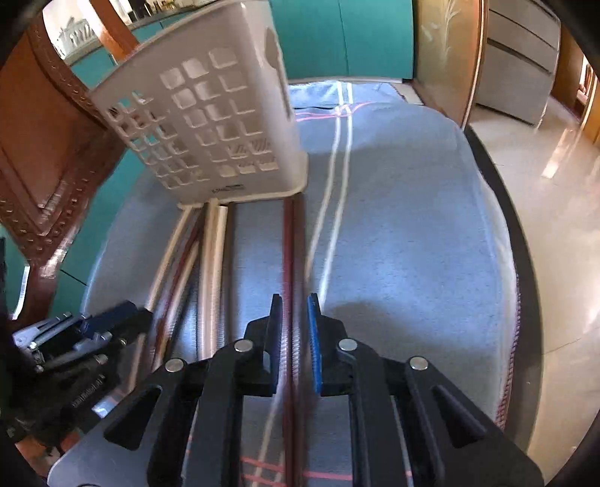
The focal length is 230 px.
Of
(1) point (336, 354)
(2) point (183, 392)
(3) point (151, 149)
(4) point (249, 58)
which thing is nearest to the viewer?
(2) point (183, 392)

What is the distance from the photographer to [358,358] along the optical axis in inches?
2.77

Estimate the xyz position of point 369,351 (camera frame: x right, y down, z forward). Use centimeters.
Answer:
(2.6, 3.9, 7.4)

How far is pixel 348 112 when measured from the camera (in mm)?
240

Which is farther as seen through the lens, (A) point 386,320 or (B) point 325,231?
(B) point 325,231

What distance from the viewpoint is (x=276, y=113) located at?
141 millimetres

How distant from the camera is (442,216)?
6.11 inches

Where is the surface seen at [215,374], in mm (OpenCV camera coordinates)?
(-26, 42, 62)

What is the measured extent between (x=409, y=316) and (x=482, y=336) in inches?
2.24

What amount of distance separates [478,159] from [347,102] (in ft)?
2.953

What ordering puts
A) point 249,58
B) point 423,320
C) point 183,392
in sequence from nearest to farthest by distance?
1. point 183,392
2. point 249,58
3. point 423,320

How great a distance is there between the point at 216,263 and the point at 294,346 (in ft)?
0.291

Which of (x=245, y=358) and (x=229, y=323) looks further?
(x=229, y=323)

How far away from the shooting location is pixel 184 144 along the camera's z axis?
156 mm

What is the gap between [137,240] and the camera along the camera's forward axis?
20.9cm

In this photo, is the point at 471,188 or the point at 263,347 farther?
the point at 471,188

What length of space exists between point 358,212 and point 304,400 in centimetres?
14.2

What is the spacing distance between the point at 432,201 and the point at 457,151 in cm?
7.5

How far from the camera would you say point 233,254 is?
0.182m

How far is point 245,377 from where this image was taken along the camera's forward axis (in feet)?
0.223

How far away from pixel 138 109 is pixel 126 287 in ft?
0.546

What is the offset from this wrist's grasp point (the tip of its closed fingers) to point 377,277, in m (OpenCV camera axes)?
(0.054, -0.013, 0.020)

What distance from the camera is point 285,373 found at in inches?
5.07

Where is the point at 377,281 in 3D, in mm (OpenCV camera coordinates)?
(55, 26, 148)

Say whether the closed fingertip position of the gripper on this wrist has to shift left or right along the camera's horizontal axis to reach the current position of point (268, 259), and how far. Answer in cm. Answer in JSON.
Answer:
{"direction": "left", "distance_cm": 2.2}

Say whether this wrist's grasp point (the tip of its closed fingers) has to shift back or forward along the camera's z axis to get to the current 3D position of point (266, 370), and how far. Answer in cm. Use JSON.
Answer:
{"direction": "back", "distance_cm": 5.7}

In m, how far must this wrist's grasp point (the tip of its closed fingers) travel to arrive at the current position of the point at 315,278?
0.035
